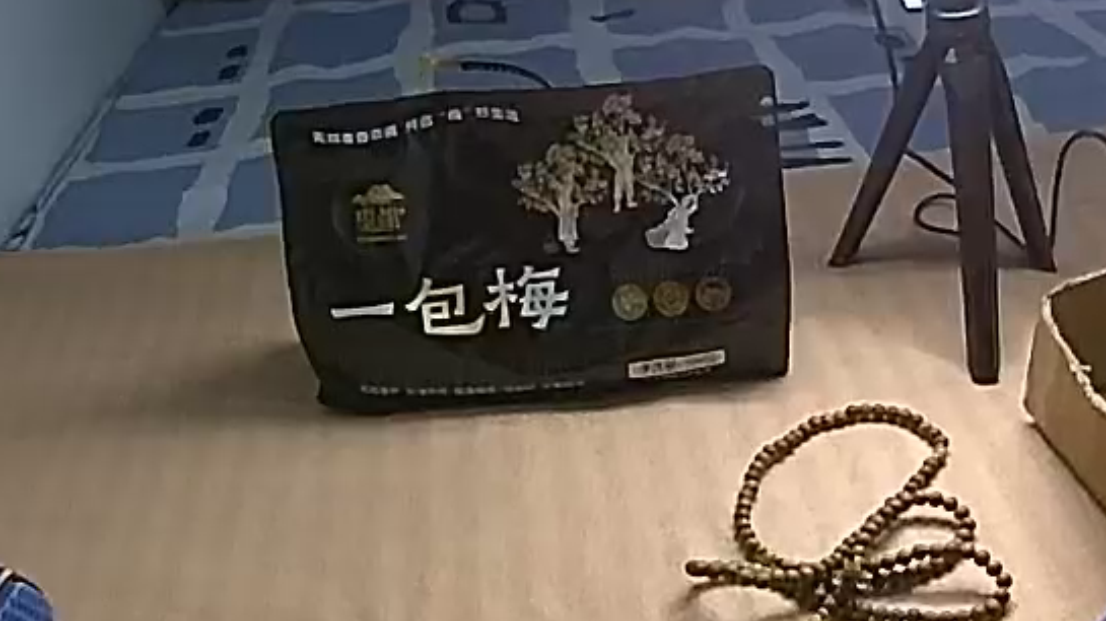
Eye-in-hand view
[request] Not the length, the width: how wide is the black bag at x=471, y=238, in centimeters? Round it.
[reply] I'd say 15 centimeters.
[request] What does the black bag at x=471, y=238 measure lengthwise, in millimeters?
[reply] About 234 millimeters, I think.
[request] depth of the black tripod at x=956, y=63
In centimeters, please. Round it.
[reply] I'd estimate 58 centimeters.
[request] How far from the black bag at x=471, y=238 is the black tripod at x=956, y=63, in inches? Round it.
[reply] About 10 inches apart.
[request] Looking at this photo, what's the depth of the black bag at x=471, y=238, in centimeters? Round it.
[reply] Close to 58 centimeters.
